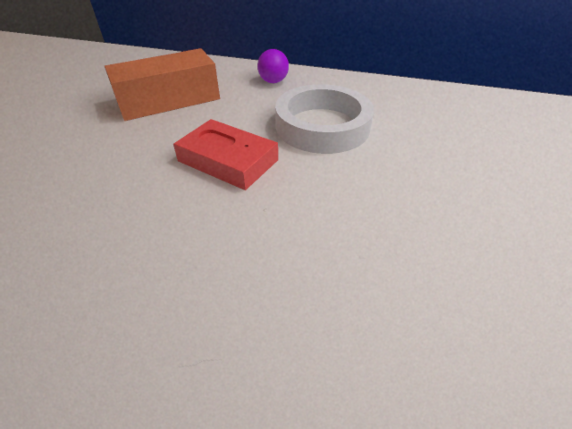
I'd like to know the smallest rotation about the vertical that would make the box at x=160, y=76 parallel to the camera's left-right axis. roughly 27°
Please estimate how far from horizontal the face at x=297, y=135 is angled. roughly 90°
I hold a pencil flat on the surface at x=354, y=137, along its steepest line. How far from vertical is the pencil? roughly 0°
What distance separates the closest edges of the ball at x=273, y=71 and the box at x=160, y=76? roughly 58 millimeters
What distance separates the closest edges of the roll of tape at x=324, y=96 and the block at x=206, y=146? roughly 27 millimeters
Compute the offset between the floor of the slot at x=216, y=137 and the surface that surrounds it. roughly 4 millimeters
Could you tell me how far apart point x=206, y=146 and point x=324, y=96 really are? roughly 156 millimeters
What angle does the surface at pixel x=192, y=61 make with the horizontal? roughly 0°
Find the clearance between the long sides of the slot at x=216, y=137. roughly 19 millimeters
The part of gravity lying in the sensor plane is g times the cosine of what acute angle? roughly 45°
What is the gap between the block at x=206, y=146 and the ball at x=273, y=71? roughly 122 millimeters
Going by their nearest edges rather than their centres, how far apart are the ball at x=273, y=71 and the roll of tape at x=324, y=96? roughly 53 millimeters
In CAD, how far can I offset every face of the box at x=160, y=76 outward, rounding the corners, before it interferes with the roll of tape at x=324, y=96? roughly 83 millimeters
